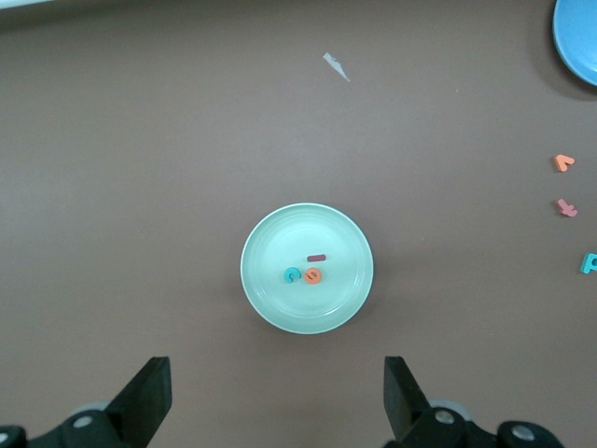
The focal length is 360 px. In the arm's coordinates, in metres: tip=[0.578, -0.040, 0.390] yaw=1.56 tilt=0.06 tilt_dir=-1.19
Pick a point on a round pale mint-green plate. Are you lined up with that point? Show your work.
Round pale mint-green plate: at (295, 232)
Where the gripper would land: (310, 240)
Error right in the picture ≈ -0.023 m
Error up in the picture ≈ 0.012 m
Picture right, in the arm's axes = (cos(yaw), sin(yaw)) = (cos(1.56), sin(1.56)) = (0.011, 1.000)
Picture up, in the arm's axes = (-sin(yaw), cos(yaw)) = (-1.000, 0.011)
Move = error right * picture right + error up * picture up = -0.023 * (0.011, 1.000) + 0.012 * (-1.000, 0.011) = (-0.012, -0.023) m
Target = tip + move = (0.578, -0.040) + (-0.012, -0.023) = (0.566, -0.063) m
Length of the move = sqrt((-0.012)^2 + (-0.023)^2) = 0.026 m
Lined up (within 0.02 m)? 0.026 >= 0.02, so no
